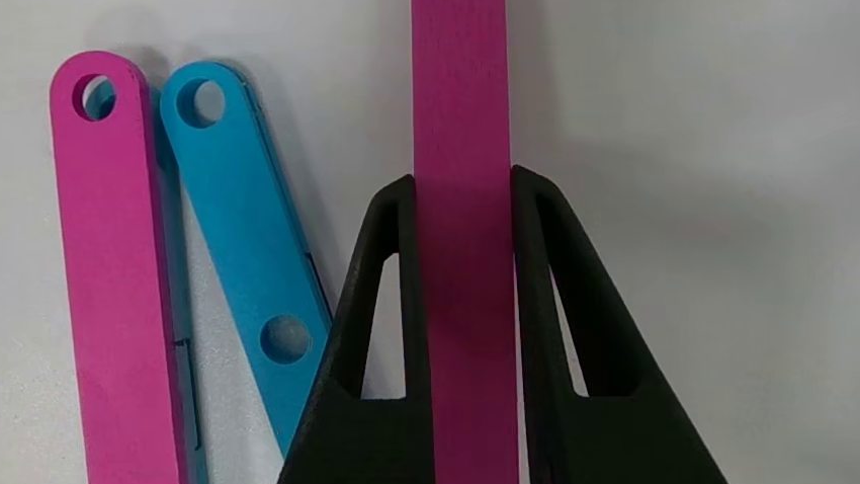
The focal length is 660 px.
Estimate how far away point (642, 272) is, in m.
0.132
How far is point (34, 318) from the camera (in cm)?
14.5
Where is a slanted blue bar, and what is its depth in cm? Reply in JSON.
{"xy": [234, 196], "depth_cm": 13.3}
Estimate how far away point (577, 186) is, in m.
0.133
